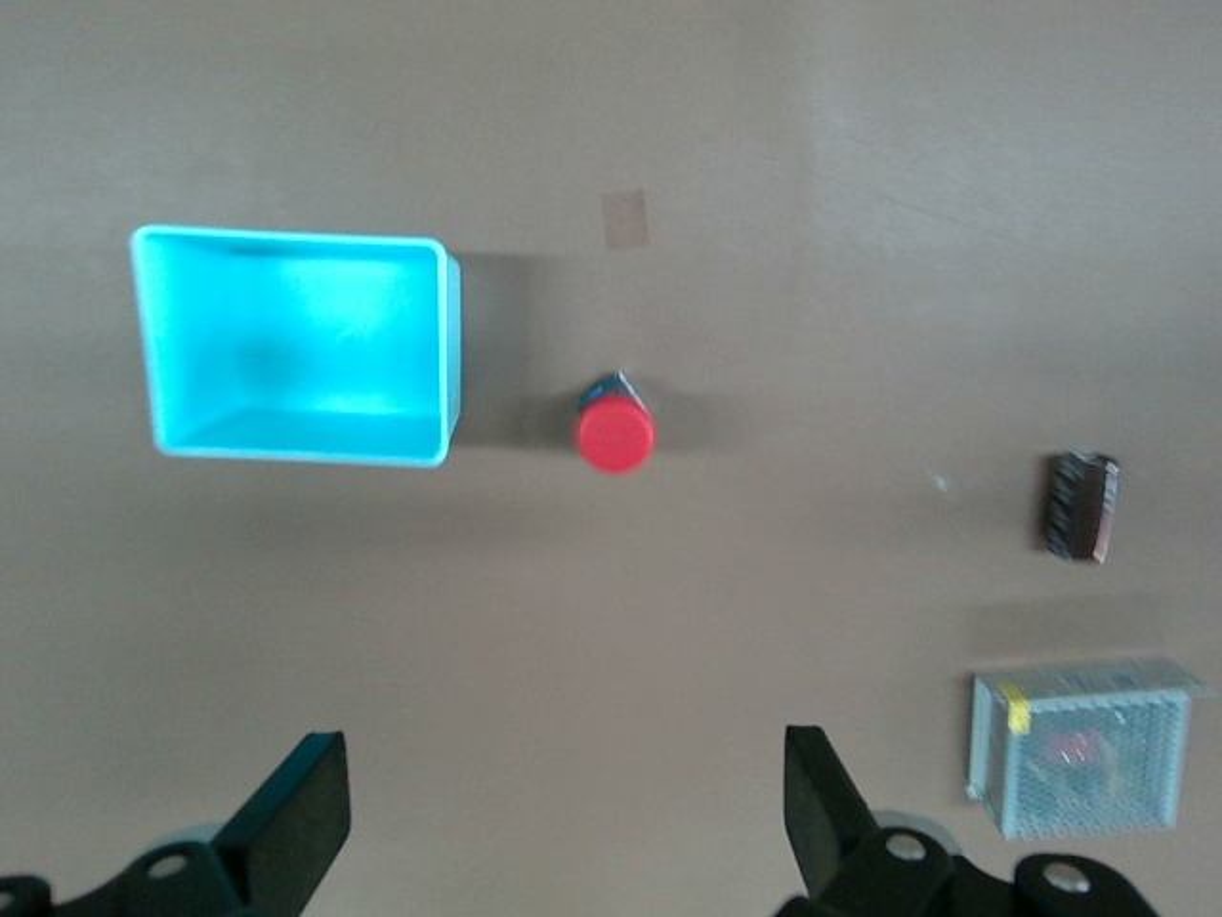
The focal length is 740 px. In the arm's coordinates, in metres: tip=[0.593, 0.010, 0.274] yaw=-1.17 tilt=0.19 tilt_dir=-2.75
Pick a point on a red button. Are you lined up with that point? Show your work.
Red button: pixel (615, 436)
Spot straight below the gripper: (599, 441)
Error right in the image ≈ 0.010 m
Error up in the image ≈ 0.021 m
Image right, in the arm's axes = (cos(yaw), sin(yaw)) = (cos(-1.17), sin(-1.17)) = (0.390, -0.921)
Image up, in the arm's axes = (-sin(yaw), cos(yaw)) = (0.921, 0.390)
Move = error right * image right + error up * image up = 0.010 * (0.390, -0.921) + 0.021 * (0.921, 0.390) = (0.023, -0.001) m
New position = tip + move = (0.593, 0.010) + (0.023, -0.001) = (0.616, 0.009) m
Distance to move = sqrt(0.023^2 + (-0.001)^2) = 0.023 m
Lined up (within 0.02 m)? 0.023 >= 0.02, so no
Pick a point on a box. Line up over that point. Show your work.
Box: pixel (306, 432)
Spot straight below the gripper: (599, 441)
Error right in the image ≈ -0.156 m
Error up in the image ≈ 0.017 m
Image right, in the arm's axes = (cos(yaw), sin(yaw)) = (cos(-1.17), sin(-1.17)) = (0.390, -0.921)
Image up, in the arm's axes = (-sin(yaw), cos(yaw)) = (0.921, 0.390)
Move = error right * image right + error up * image up = -0.156 * (0.390, -0.921) + 0.017 * (0.921, 0.390) = (-0.045, 0.150) m
New position = tip + move = (0.593, 0.010) + (-0.045, 0.150) = (0.548, 0.160) m
Distance to move = sqrt((-0.045)^2 + 0.150^2) = 0.157 m
Lined up before the move (within 0.02 m)? 0.157 >= 0.02, so no
